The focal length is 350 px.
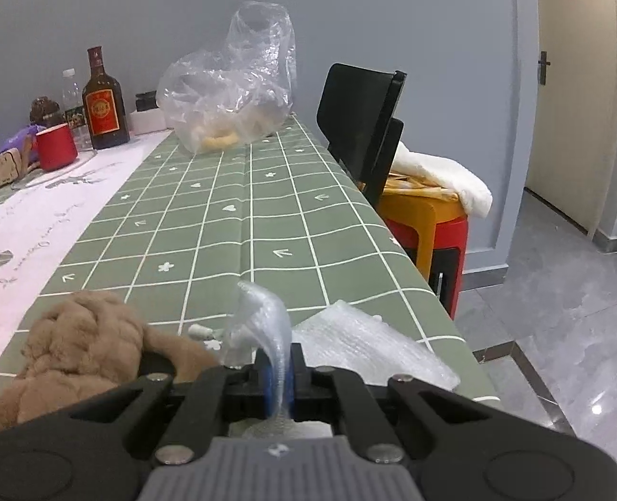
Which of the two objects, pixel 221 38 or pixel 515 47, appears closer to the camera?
pixel 221 38

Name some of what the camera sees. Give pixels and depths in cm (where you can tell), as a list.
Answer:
- red mug (57, 148): 60.6 cm
- brown bottle (105, 102): 67.7 cm
- brown plush toy (81, 351)
- black chair (363, 117): 51.3 cm
- green checked tablecloth (267, 212): 35.8 cm
- clear plastic bag (234, 98)

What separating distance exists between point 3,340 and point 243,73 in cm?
55.9

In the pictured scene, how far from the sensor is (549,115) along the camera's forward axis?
76.52 inches

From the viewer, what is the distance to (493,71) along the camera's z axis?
981mm

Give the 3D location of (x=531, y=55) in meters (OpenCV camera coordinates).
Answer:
(0.801, -0.693, 0.947)

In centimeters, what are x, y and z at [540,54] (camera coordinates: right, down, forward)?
(166.1, -139.3, 185.0)

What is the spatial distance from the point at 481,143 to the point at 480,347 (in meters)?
0.708

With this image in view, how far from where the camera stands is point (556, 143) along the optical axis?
1947 mm

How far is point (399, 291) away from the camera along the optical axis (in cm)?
23.9

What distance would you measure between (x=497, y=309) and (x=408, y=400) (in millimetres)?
1427

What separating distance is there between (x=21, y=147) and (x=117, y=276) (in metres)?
0.660

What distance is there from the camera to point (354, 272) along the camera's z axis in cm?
26.3

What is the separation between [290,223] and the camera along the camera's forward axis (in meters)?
0.337

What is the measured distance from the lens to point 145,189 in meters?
0.450

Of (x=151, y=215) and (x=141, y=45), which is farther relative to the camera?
(x=141, y=45)

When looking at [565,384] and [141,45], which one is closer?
[141,45]

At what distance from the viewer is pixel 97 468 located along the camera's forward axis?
44 mm
